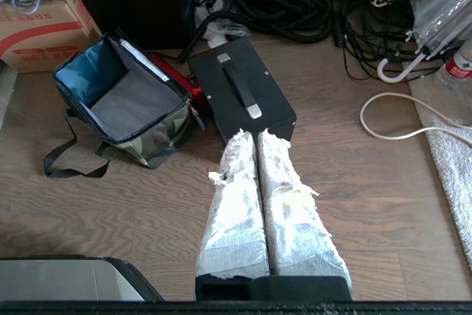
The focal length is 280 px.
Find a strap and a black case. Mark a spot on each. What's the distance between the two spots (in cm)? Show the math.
Strap: at (67, 173), depth ≈ 76.7 cm
Black case: at (276, 119), depth ≈ 62.6 cm
Gap in the image plane ≈ 56.4 cm
Depth gap = 76.7 − 62.6 = 14.1 cm
Distance = √(gap in the image plane² + depth gap²) = √(56.4² + 14.1²) = 58.1 cm
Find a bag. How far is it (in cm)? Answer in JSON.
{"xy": [121, 95], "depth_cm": 84.4}
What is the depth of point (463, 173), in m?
0.690
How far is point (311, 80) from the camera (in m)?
0.827
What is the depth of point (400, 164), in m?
0.710
